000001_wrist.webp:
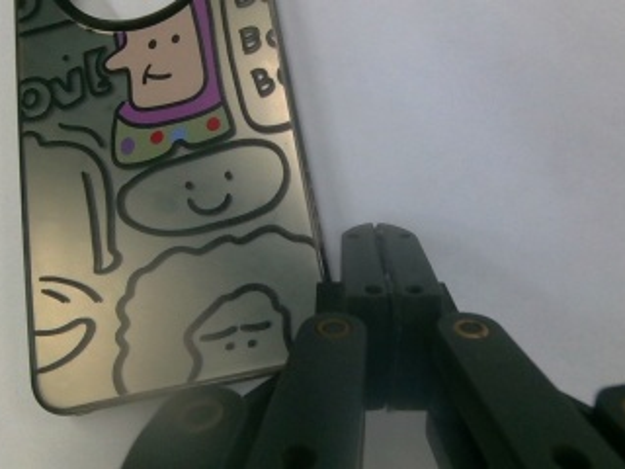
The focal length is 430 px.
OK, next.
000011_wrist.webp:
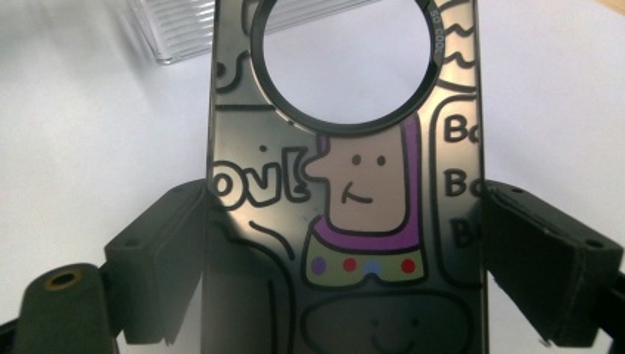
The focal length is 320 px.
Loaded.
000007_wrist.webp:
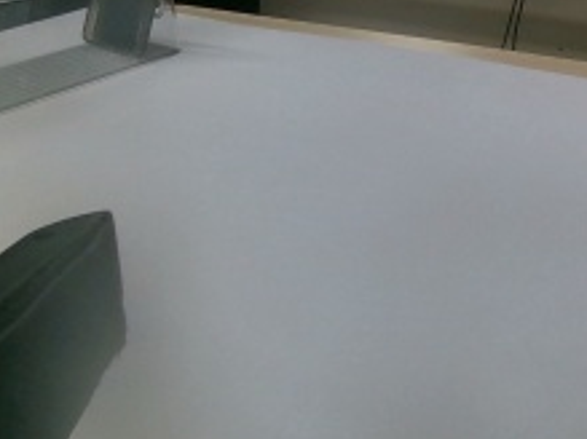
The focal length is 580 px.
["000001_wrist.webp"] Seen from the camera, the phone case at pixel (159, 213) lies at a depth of 98 millimeters.
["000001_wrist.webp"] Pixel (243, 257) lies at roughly 94 millimeters from the camera.
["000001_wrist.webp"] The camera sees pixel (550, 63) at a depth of 113 millimeters.
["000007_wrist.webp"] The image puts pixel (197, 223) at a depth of 286 millimeters.
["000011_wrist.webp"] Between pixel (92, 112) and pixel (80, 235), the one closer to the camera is pixel (80, 235).
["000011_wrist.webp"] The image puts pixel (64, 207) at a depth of 172 millimeters.
